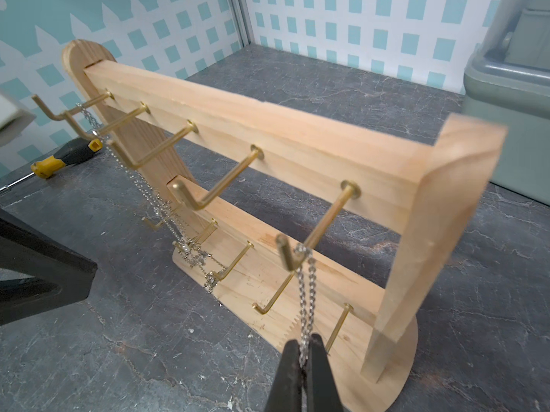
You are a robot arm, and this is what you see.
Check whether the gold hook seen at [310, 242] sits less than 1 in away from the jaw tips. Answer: No.
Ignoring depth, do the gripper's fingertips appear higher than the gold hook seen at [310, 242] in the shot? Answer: No.
